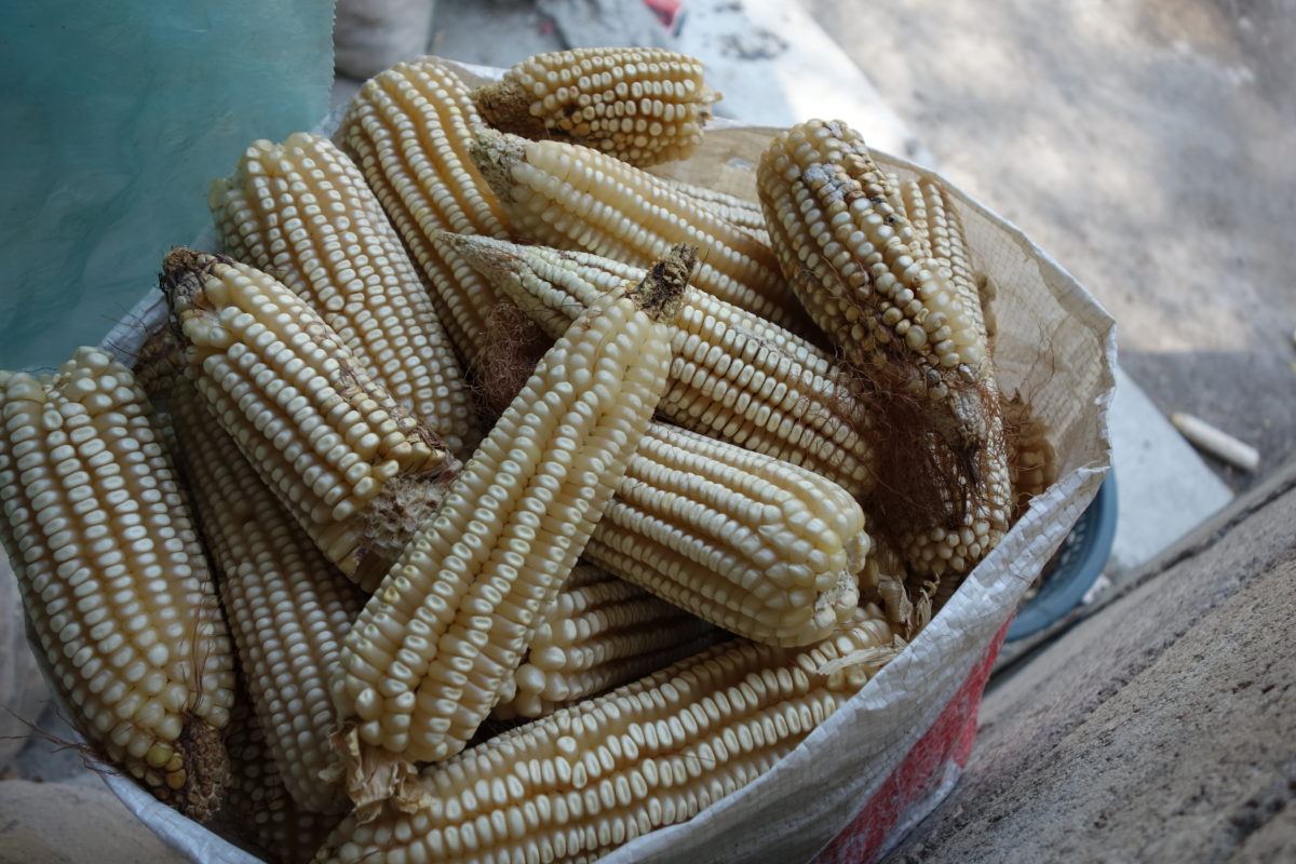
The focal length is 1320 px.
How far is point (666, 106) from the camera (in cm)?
50.2
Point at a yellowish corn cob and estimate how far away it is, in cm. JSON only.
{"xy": [501, 538], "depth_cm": 37.2}
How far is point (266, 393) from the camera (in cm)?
40.7
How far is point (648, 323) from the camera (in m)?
0.390
